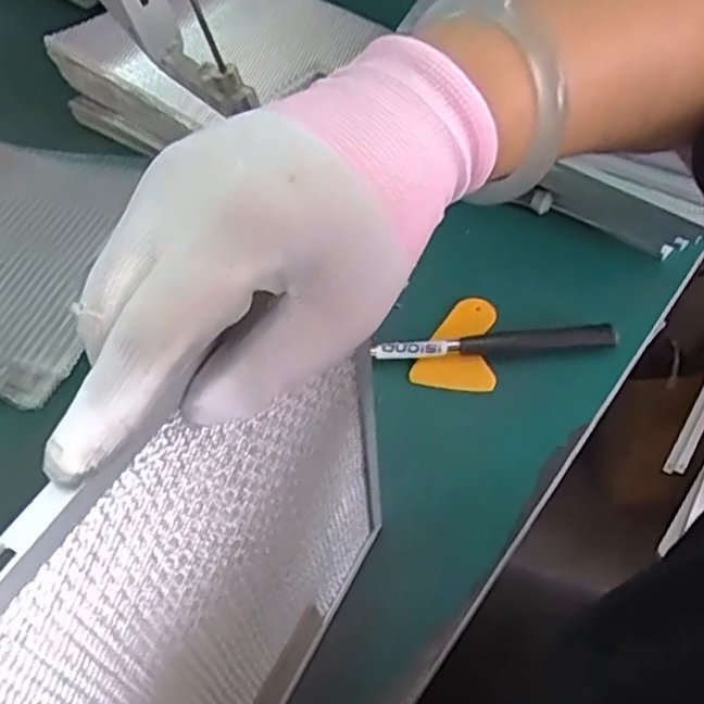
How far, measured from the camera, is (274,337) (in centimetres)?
23.4

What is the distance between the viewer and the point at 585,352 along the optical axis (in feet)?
2.081

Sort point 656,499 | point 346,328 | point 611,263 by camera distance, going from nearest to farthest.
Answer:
point 346,328 < point 611,263 < point 656,499

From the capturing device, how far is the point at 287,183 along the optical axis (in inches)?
7.95

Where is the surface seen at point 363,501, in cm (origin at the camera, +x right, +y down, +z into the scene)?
(0.8, 9.9, 49.6)

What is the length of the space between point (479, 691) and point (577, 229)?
1.426 ft

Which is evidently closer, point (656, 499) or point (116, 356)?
point (116, 356)

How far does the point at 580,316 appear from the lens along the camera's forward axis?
827 millimetres

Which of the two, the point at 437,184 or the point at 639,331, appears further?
the point at 639,331

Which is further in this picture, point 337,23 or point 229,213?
point 337,23

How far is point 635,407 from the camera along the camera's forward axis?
1123 millimetres

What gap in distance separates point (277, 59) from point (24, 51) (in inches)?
13.07

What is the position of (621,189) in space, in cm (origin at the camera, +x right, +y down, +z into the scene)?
(23.1, -13.9, 64.1)

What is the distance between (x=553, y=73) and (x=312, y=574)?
1.072ft

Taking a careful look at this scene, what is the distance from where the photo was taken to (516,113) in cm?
27.0

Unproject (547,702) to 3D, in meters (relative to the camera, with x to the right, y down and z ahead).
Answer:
(0.158, 0.283, 0.605)

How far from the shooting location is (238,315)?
209mm

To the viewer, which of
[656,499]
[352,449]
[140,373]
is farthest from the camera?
[656,499]

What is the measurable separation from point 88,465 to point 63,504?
1.4cm

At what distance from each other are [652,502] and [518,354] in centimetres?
65.0

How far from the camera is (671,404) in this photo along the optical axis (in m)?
1.121

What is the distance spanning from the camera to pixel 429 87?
0.774 feet

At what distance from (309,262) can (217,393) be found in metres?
0.054
